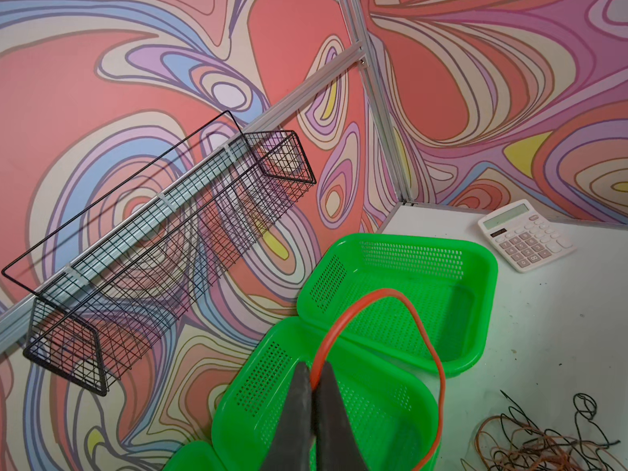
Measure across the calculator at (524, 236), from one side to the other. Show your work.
Actual span ≈ 12.6 cm
Edges: (504, 256), (544, 218)
Apparent span = √((544 − 504)² + (256 − 218)²) = 55 px
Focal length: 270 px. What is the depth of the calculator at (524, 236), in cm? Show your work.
Distance = focal length × actual span / apparent span = 270 × 12.6 / 55 = 61.9 cm
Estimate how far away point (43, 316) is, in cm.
34.8
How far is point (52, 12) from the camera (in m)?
0.353
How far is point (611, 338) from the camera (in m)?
0.423
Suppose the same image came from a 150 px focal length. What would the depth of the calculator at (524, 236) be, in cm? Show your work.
Distance = focal length × actual span / apparent span = 150 × 12.6 / 55 = 34.4 cm
